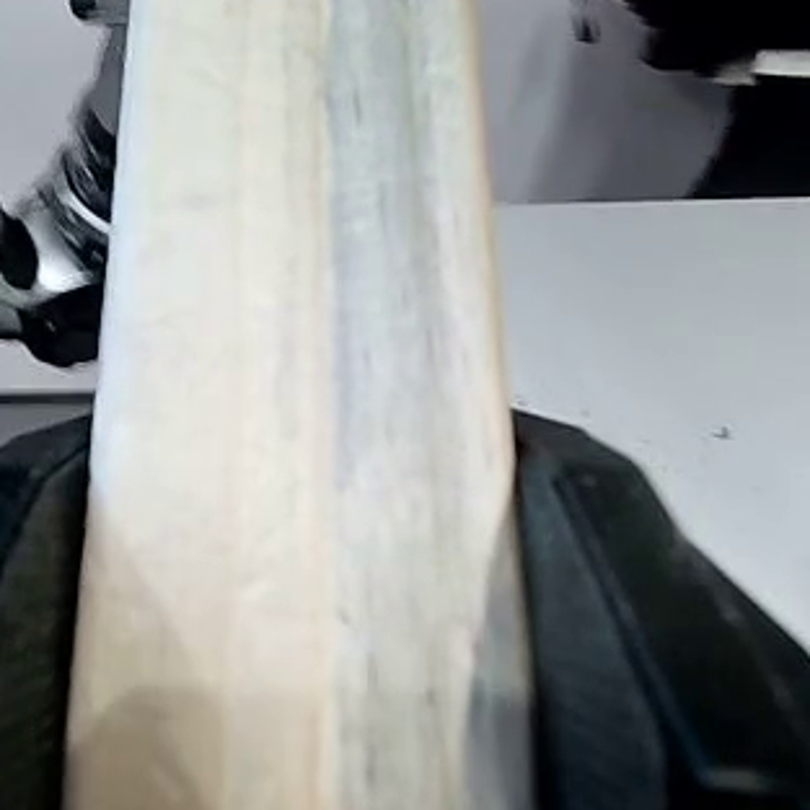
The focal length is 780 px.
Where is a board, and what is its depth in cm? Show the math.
Position in the image: (293, 366)
Opposite edges: (105, 325), (500, 342)
Apparent span = √((500 - 105)² + (342 - 325)²) = 395 px
Physical span ≈ 4.1 cm
Distance = focal length × physical span / apparent span = 780 × 4.1 / 395 = 8.1 cm
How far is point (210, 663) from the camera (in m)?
0.069
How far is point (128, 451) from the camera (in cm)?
7.6
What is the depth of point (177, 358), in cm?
8.0
